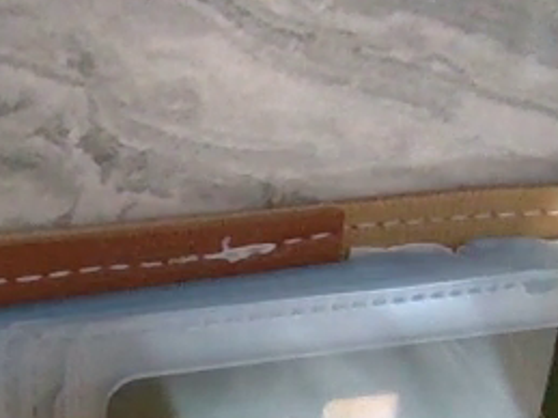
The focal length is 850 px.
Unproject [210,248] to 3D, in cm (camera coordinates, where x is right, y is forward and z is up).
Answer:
(-0.7, 8.2, -0.4)

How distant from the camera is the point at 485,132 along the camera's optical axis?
0.319 ft

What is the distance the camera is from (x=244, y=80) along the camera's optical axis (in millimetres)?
82

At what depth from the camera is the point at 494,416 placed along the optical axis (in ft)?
0.330

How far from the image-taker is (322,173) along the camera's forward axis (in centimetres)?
8.9

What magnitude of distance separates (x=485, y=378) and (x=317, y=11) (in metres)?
0.045

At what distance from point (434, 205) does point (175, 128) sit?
31 millimetres

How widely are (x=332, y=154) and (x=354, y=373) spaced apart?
0.023m

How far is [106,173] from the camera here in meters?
0.078

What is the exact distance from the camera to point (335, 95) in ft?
0.285

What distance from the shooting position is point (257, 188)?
3.39 inches

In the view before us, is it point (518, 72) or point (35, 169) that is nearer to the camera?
point (35, 169)

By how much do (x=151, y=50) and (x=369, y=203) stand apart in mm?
29

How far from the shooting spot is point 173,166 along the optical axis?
81 millimetres

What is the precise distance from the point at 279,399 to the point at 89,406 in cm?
2.0

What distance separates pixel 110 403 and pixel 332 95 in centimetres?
3.7

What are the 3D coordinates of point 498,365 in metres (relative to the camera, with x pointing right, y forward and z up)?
(0.025, 0.097, -0.018)

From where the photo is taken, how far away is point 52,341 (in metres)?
0.074

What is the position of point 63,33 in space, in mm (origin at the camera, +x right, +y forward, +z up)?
(-18, 73, 15)
